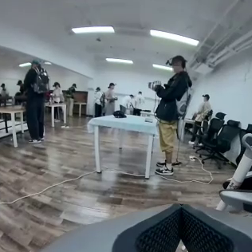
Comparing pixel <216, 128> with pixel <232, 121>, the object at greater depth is pixel <216, 128>.
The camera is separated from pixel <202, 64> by 3.5 m.
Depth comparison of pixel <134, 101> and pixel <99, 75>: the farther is pixel <99, 75>.
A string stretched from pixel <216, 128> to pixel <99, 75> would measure 6.2 m.
